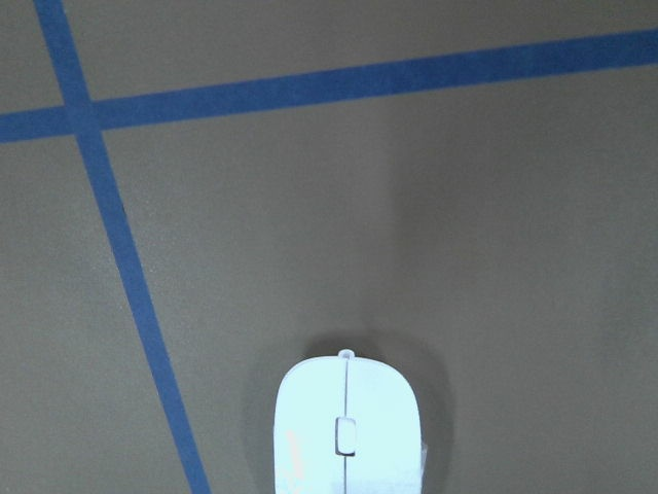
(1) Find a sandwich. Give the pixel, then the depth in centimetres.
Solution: This photo doesn't show any sandwich.
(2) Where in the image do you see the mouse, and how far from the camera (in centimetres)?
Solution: (x=348, y=431), 16.7 cm
